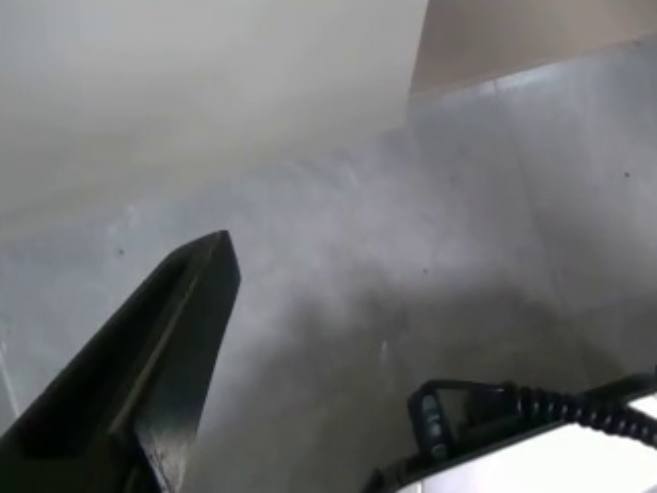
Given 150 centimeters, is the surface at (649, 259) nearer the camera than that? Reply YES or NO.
YES
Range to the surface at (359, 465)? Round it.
65 centimeters
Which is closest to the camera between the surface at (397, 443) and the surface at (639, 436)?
The surface at (639, 436)
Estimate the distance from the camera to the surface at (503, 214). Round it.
65 centimeters
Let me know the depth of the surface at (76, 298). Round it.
65 centimeters
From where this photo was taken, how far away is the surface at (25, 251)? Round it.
66 centimeters
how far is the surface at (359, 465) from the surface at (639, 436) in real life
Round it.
30 centimeters
